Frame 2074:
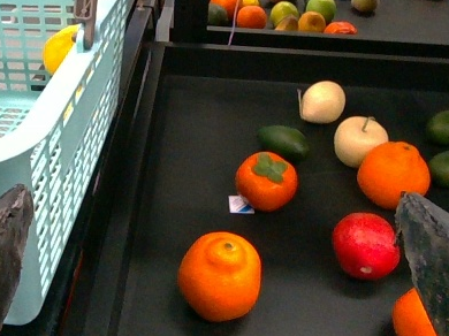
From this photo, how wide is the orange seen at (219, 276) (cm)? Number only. 9.1
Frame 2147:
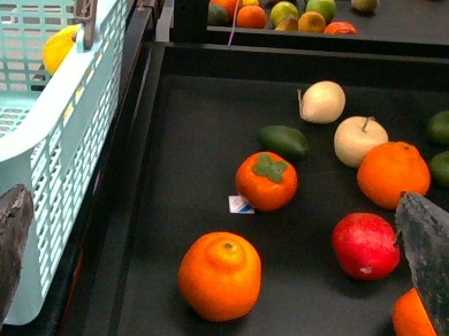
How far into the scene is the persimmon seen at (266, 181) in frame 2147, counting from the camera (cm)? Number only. 63.4
